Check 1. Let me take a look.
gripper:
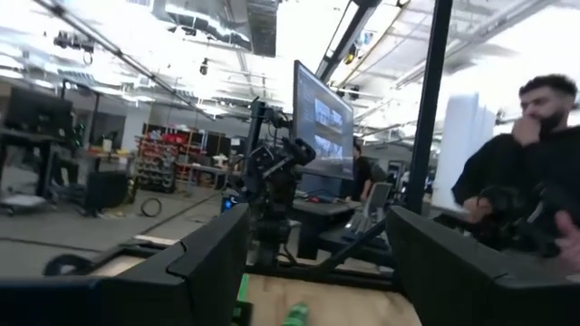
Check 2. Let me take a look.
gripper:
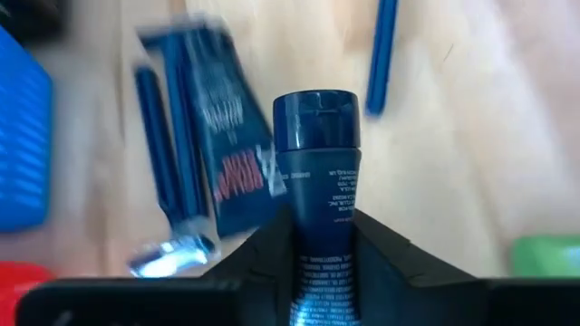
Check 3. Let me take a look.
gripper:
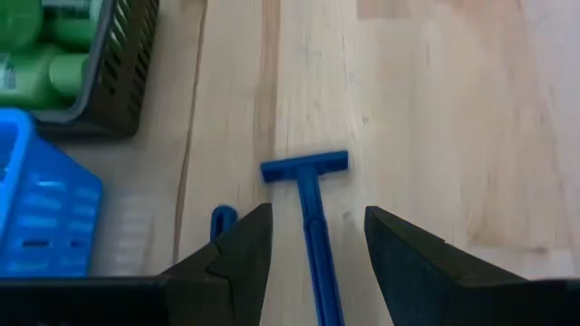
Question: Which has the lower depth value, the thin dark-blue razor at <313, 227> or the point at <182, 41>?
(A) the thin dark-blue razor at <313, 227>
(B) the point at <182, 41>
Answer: (A)

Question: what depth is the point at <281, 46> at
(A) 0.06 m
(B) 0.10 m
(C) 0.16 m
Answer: (C)

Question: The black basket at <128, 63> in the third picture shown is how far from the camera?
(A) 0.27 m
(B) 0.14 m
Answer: (B)

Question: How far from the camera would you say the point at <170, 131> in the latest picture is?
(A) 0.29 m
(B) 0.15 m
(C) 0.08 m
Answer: (B)

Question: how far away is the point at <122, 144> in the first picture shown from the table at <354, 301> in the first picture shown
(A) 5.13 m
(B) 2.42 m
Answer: (A)

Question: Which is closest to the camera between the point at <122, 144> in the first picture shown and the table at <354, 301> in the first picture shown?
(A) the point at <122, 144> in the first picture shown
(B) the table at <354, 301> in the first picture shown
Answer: (B)

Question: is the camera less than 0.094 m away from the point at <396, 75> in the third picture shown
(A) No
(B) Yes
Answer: (A)

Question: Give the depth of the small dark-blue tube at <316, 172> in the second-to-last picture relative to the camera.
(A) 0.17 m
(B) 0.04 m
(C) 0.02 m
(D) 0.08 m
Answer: (D)

